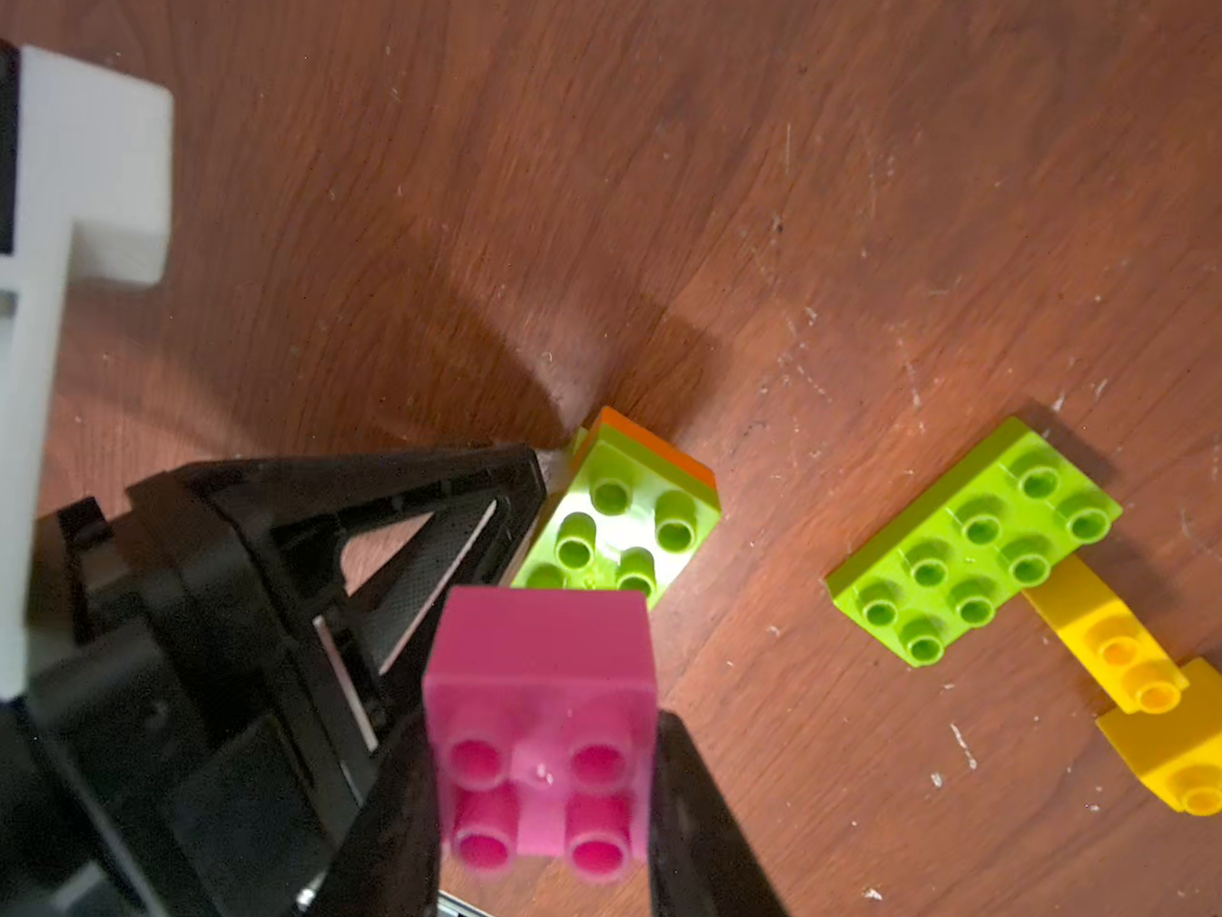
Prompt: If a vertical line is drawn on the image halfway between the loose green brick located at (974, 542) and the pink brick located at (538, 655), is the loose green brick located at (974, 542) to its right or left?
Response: right

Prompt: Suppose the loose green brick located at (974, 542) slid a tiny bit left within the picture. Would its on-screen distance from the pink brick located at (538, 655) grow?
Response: no

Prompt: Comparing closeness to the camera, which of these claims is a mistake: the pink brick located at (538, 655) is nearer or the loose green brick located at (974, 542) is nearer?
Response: the loose green brick is nearer

